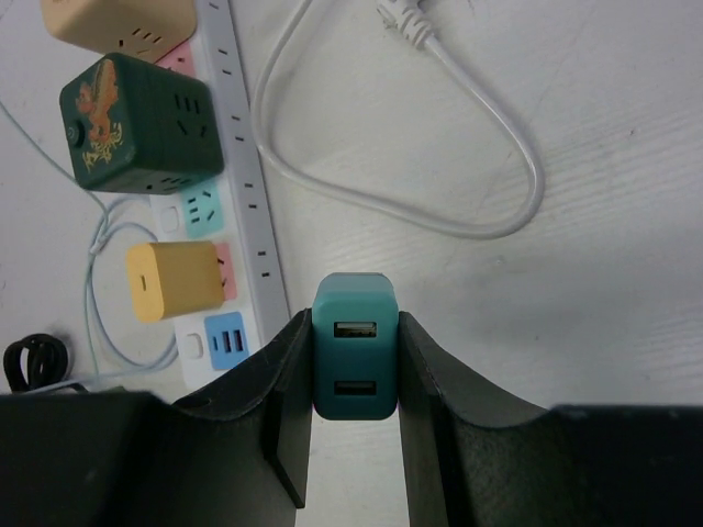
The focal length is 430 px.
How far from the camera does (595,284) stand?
18.5cm

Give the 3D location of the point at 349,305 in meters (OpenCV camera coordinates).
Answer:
(-0.003, 0.010, 0.125)

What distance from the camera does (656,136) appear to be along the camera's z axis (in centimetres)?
17.1

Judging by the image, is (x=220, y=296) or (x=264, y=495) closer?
(x=264, y=495)

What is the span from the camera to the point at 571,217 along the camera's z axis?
0.188 meters

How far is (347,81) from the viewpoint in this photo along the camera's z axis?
23.8 cm

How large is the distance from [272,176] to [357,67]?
82mm

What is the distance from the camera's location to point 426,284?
225 mm

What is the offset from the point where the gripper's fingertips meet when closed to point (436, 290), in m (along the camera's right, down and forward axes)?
(0.041, -0.008, 0.073)

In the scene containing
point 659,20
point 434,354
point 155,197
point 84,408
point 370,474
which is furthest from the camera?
point 155,197

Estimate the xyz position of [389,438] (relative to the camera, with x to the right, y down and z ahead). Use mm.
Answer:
(16, 95, 242)

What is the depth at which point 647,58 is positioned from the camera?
0.170 meters

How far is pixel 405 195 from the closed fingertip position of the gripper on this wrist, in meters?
0.098

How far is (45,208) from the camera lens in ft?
1.373

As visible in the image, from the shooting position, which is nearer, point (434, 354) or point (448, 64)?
point (434, 354)

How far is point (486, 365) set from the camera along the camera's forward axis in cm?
21.2

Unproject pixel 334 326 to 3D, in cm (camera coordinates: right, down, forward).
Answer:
(-0.8, 1.6, 12.6)

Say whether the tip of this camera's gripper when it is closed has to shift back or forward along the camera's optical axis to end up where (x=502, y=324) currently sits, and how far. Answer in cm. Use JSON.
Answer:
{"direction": "forward", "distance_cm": 5.7}

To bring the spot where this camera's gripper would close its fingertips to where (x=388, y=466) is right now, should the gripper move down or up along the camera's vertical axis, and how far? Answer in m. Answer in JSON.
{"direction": "down", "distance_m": 0.093}

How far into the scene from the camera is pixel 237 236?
0.815 ft

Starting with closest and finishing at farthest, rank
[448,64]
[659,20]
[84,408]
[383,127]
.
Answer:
1. [84,408]
2. [659,20]
3. [448,64]
4. [383,127]

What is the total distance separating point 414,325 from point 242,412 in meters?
0.070

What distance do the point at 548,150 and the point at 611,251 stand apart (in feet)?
0.168

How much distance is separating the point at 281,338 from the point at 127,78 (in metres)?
0.164

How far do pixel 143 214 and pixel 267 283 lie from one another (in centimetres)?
15.3

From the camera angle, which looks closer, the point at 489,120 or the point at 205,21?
the point at 489,120

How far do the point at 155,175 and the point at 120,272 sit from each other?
179mm
